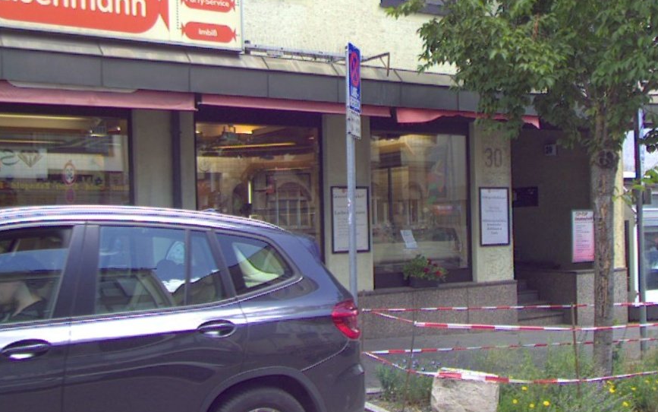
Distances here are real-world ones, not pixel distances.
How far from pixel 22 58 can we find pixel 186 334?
14.2ft

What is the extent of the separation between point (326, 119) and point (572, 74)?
3.29 meters

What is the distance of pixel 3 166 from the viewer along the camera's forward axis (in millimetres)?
13693

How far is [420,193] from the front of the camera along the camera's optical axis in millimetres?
12620

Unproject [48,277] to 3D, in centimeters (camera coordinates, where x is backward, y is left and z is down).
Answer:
(-383, 147, 36)

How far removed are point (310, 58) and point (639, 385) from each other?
4.97 m

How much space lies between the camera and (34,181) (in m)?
14.0

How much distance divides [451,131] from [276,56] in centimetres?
386

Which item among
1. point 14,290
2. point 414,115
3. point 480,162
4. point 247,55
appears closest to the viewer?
point 14,290

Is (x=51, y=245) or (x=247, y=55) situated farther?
(x=247, y=55)

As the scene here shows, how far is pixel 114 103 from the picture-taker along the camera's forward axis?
25.0 feet

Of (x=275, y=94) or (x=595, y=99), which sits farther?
(x=275, y=94)

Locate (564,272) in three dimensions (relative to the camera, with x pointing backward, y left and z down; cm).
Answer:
(-1304, -400, 110)

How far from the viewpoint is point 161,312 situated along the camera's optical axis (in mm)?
3979

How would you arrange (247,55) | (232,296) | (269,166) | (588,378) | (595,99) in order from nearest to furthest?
(232,296) → (588,378) → (595,99) → (247,55) → (269,166)

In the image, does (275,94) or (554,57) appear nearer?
(554,57)

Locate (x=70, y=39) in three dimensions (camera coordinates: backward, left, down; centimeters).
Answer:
(-746, 263, -162)

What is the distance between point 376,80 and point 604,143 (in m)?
3.01

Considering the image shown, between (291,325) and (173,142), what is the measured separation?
16.3ft

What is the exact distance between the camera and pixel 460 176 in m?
12.0

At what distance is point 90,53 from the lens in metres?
7.47

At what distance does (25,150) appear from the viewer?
13.9 metres

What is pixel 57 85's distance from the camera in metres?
7.31
